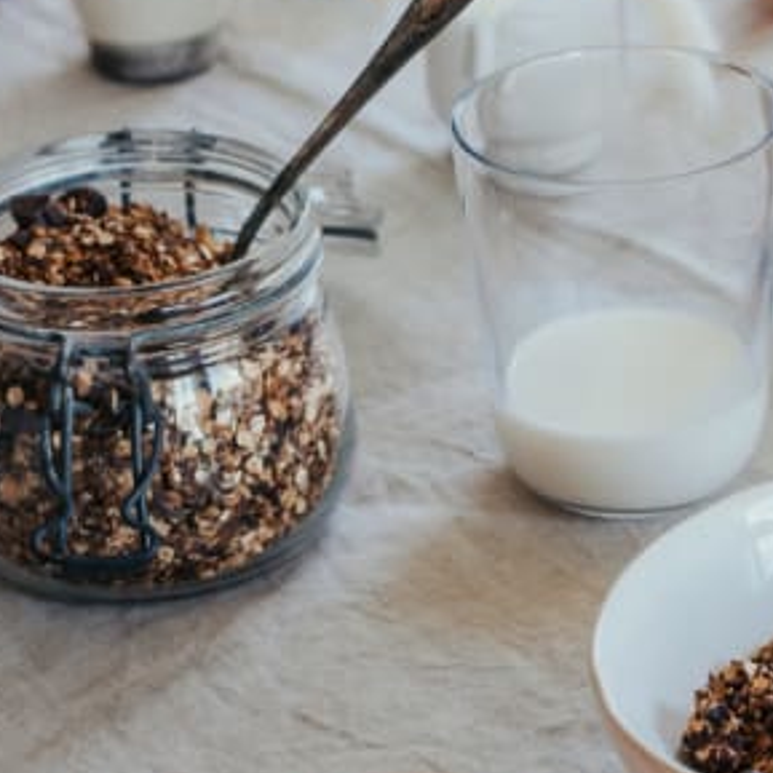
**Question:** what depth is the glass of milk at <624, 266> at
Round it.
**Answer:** about 0.84 m

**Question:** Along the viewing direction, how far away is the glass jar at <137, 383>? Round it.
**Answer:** about 0.78 m

